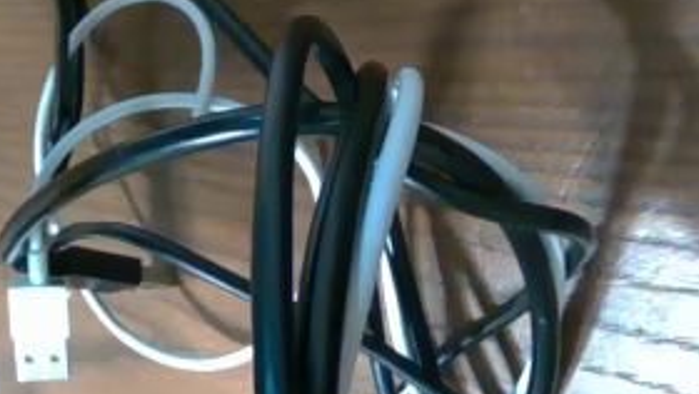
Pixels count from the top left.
The range from the camera to point column 33, row 18 is 23.2 cm.
Of point column 485, row 260 and point column 103, row 81, nearest the camera position is point column 485, row 260.
Along the camera's viewing axis, point column 350, row 160 is 9.1 cm out.
Going straight from point column 103, row 81 to point column 630, row 153 covers 14.0 cm.
The distance of point column 1, row 372 from point column 225, row 8 is about 18.9 cm.
Of point column 225, row 8 and point column 1, row 372, the camera is closer to point column 225, row 8.
The camera is separated from point column 630, row 153 by 12.8 cm.
